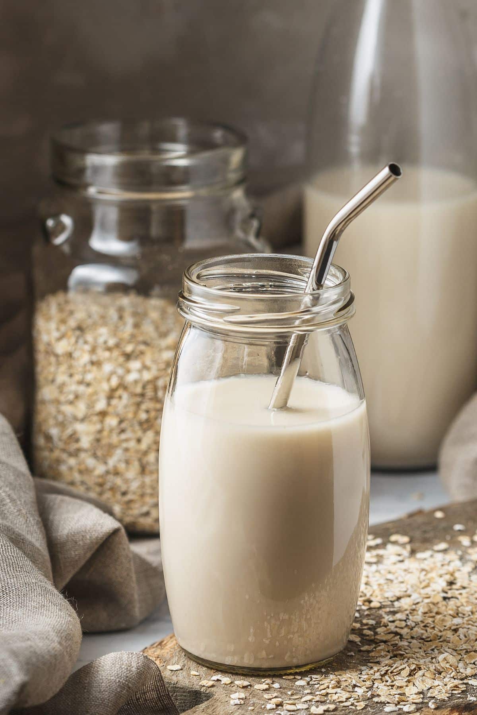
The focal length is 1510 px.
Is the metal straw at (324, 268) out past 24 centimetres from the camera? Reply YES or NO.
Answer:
YES
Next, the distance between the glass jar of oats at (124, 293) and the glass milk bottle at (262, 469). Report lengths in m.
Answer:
0.172 metres
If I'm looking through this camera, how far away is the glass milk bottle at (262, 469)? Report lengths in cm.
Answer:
51.3 centimetres
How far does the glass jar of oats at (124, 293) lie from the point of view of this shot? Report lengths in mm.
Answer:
662 millimetres
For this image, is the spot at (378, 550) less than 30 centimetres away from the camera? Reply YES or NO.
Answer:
NO
